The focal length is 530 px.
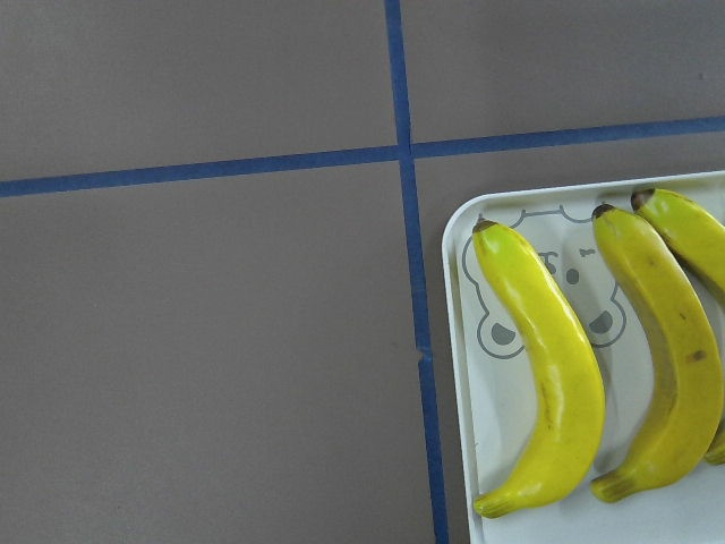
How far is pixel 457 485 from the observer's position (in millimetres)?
360

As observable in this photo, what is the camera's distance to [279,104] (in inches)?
13.57

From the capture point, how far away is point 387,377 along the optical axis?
0.355 meters

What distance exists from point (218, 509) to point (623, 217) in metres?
0.327

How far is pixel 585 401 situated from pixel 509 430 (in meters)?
0.055

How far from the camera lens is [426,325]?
35.5 cm

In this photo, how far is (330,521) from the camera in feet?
1.173

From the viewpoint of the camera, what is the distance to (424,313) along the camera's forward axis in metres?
0.354

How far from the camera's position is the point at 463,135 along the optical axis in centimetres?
35.0

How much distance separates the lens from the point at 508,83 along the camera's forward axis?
0.350m

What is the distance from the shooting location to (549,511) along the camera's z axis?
1.193 feet

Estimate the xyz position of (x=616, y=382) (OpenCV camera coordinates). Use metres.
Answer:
(0.176, 0.074, 0.365)

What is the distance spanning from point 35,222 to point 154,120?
4.02 inches

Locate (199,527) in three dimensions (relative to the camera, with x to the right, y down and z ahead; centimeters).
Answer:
(-11.0, 17.0, 35.4)

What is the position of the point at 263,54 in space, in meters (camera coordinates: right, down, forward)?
(-0.065, -0.143, 0.343)

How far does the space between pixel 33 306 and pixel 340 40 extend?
266mm

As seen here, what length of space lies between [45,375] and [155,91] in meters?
0.200

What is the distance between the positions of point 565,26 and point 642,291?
18.2 centimetres
